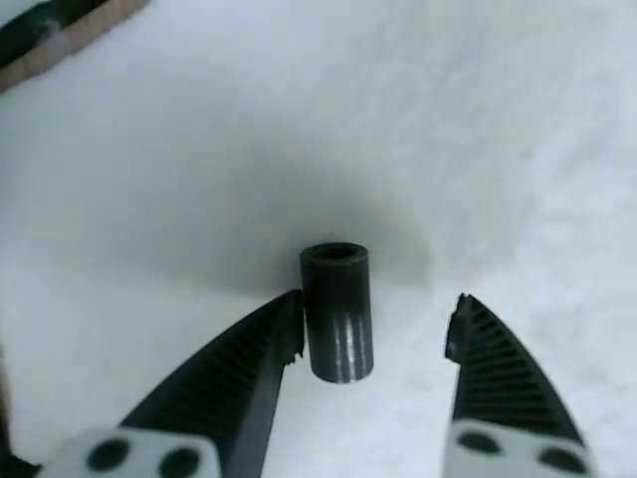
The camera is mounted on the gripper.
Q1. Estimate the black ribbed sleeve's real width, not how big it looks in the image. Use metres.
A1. 0.019

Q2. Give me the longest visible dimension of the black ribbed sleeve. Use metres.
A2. 0.040

